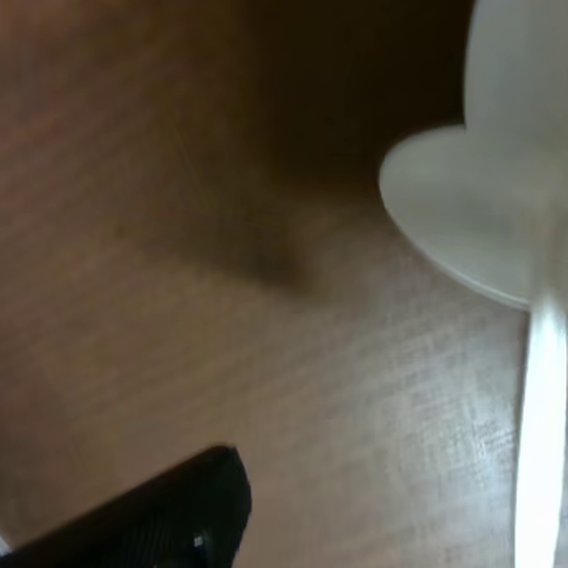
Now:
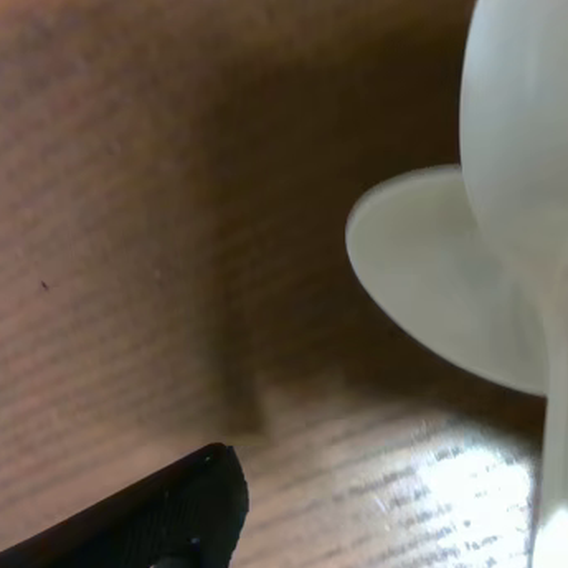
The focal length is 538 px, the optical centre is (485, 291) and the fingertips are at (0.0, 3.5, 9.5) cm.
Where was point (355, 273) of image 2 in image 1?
[385, 207]
